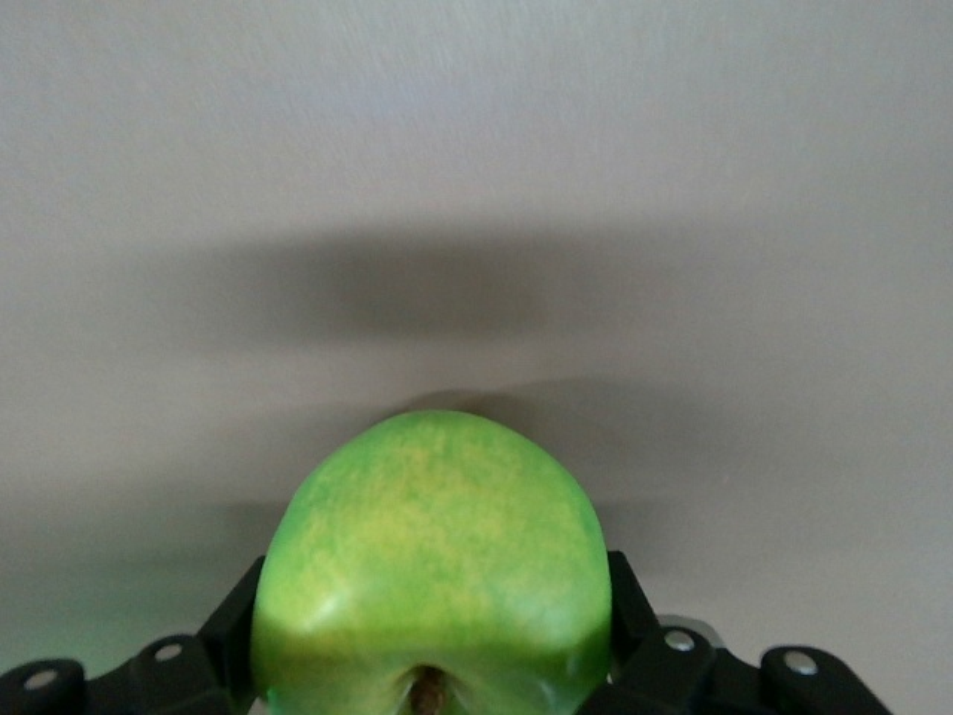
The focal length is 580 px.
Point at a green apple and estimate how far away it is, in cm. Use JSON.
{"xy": [435, 581], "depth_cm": 10.6}
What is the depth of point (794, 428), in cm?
16.6
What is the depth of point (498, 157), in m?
0.141
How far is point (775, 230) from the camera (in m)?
0.145
